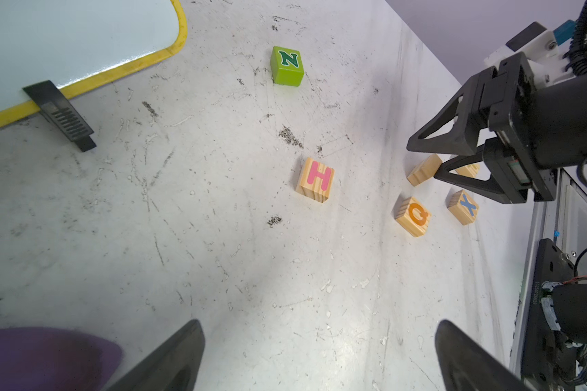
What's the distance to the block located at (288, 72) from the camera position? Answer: It's 9.4 inches away.
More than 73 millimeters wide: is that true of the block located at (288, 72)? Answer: No.
